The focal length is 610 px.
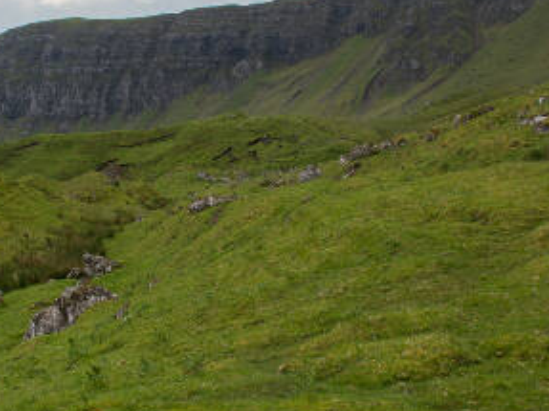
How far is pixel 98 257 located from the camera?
68.3m

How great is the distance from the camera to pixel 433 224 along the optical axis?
1595 inches

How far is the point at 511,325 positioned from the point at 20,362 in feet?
90.6

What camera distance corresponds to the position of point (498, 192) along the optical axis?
43262 millimetres

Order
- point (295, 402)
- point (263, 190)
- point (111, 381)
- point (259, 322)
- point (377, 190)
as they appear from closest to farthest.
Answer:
point (295, 402) < point (111, 381) < point (259, 322) < point (377, 190) < point (263, 190)

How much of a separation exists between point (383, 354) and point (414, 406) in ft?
14.9

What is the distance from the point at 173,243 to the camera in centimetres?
6607

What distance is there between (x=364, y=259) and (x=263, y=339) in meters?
10.3

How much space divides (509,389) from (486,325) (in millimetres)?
5489

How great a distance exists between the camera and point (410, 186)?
4957 centimetres

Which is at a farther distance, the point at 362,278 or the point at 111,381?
the point at 362,278

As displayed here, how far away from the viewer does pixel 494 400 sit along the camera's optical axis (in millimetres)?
21814

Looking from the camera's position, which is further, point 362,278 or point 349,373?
point 362,278

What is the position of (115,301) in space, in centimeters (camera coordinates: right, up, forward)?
(-1300, -787, 4857)

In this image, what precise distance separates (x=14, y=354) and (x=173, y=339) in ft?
44.1

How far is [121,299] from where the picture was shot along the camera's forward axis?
48.7 metres

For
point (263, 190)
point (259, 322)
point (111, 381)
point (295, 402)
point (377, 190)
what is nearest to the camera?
point (295, 402)

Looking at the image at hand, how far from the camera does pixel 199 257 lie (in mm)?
53244

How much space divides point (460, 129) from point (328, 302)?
142 feet

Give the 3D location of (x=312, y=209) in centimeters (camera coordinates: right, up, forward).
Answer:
(274, -30, 4939)

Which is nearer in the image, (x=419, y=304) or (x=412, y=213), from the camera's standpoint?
(x=419, y=304)

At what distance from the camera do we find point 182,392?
81.6ft

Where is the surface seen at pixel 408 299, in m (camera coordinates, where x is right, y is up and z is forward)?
(6.36, -4.63, 32.16)
